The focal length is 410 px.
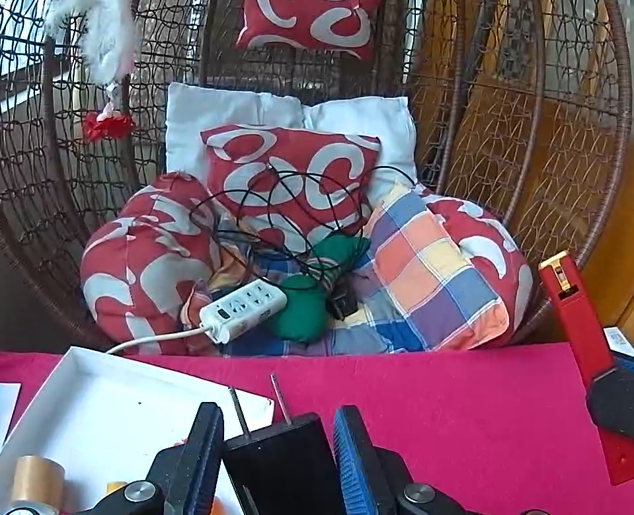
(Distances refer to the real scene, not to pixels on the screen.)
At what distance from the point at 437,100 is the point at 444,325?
1.931 feet

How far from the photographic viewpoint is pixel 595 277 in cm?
66.4

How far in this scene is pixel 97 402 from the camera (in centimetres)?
39.3

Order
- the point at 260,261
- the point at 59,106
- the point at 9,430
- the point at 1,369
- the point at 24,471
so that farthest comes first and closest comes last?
1. the point at 260,261
2. the point at 59,106
3. the point at 1,369
4. the point at 9,430
5. the point at 24,471

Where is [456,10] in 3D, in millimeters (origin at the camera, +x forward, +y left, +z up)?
(763, -324, 569)

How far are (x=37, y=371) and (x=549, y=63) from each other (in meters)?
0.994

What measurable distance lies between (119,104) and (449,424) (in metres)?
0.654

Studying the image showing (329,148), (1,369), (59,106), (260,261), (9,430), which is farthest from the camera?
(329,148)

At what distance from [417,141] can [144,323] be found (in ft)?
2.461

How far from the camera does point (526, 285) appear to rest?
576mm

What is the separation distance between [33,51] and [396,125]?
75.1cm

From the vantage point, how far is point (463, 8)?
77.0cm

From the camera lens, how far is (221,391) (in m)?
0.409

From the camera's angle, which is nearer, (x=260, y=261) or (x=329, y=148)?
(x=260, y=261)

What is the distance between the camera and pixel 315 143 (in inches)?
33.76

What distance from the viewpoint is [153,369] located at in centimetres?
40.9

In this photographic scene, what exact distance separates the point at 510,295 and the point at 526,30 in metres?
0.723

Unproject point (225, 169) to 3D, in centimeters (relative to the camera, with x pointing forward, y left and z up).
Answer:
(78.7, 17.9, 17.9)

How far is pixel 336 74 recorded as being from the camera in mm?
957

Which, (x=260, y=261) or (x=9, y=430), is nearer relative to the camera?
(x=9, y=430)

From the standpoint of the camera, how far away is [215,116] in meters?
0.833

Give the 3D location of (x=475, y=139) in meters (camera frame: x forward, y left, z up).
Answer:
(0.842, -0.356, 0.271)

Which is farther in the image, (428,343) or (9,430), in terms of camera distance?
(428,343)
